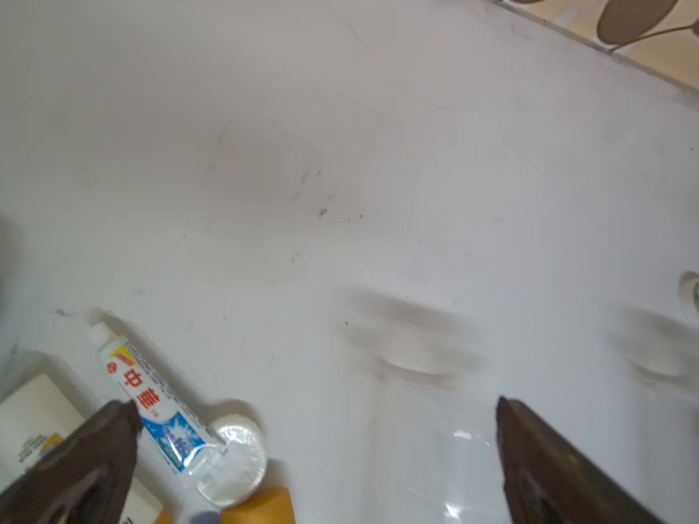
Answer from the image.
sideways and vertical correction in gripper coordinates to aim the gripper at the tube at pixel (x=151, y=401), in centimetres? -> Aligning the claw with the tube at pixel (x=151, y=401) in the end effector's frame takes 9.6 centimetres to the left and 10.3 centimetres down.
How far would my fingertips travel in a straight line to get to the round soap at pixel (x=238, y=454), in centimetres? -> The gap is 16.6 centimetres.
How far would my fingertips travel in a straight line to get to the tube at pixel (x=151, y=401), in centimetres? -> The gap is 16.3 centimetres.
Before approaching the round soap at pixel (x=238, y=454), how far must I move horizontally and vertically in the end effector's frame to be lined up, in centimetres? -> The gripper should go 4.7 centimetres to the left and 14.0 centimetres down.
